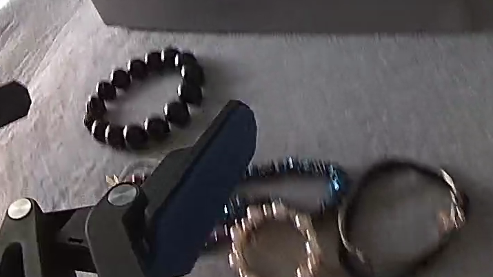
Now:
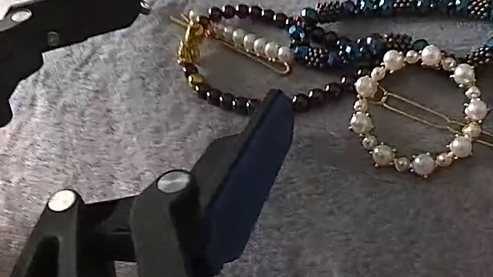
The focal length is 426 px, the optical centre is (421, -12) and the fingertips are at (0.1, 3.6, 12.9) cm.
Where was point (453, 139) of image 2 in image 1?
[298, 273]
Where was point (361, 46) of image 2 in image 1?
[234, 205]
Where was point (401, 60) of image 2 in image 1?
[260, 215]
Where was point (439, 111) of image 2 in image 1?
[290, 252]
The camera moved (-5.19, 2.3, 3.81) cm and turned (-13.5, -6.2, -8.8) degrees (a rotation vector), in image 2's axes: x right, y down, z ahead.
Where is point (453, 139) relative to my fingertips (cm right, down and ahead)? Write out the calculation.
Match in image 1: (298, 273)
Lens distortion: too large to triangulate
Depth by eye ≈ 11.4 cm
Right of the camera ≈ 0.9 cm
Down from the camera ≈ 4.2 cm
From the fingertips = (right, down, depth) - fingertips = (0.9, 4.2, 11.4) - (0.1, 3.6, 12.9) = (0.8, 0.6, -1.5) cm
Is that point where the fingertips would close? yes
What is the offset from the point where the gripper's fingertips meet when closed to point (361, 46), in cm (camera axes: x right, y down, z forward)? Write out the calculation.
Match in image 1: (234, 205)
Lens distortion: too large to triangulate
Depth by eye ≈ 13.3 cm
Right of the camera = (x - centre x) · depth / focal length = (361 - 421) · 13.3 / 426 = -1.9 cm
Down from the camera = (y - centre y) · depth / focal length = (46 - (-12)) · 13.3 / 426 = 1.8 cm
From the fingertips = (right, down, depth) - fingertips = (-1.9, 1.8, 13.3) - (0.1, 3.6, 12.9) = (-2.0, -1.8, 0.4) cm
Is that point where the fingertips would close? maybe
